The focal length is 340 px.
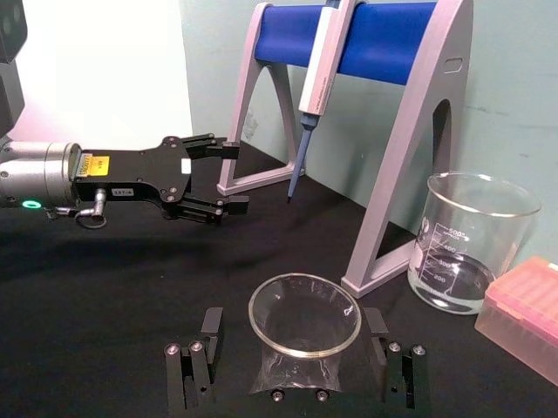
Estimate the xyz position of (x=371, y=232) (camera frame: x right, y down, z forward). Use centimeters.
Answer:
(9.2, 2.2, 33.3)

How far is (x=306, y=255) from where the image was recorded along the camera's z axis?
415mm

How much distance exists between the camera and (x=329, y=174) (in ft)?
1.909

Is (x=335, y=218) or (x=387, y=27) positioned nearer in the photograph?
(x=387, y=27)

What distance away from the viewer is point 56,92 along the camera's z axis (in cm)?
83.9

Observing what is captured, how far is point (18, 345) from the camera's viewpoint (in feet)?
0.961

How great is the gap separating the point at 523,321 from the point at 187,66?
3.151 feet

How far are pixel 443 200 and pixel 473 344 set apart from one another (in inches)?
5.24

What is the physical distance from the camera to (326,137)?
0.563 metres

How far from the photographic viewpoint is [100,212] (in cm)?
28.2

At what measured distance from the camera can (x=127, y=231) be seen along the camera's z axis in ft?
1.482

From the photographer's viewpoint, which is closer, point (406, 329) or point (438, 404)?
point (438, 404)

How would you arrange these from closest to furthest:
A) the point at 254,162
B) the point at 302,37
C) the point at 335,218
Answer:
1. the point at 302,37
2. the point at 335,218
3. the point at 254,162

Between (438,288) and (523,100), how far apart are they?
19.6cm

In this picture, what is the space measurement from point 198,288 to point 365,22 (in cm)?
31.6

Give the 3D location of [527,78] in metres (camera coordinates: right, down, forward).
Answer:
(0.232, -0.121, 0.315)

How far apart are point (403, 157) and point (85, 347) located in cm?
32.1

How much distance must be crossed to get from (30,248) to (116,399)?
0.858 ft

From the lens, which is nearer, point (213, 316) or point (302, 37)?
point (213, 316)

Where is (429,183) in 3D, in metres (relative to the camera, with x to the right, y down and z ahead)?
(0.147, -0.025, 0.330)

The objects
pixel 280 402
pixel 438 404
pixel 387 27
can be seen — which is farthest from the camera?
pixel 387 27

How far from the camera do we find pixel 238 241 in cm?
43.5

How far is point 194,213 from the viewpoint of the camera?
0.996 ft
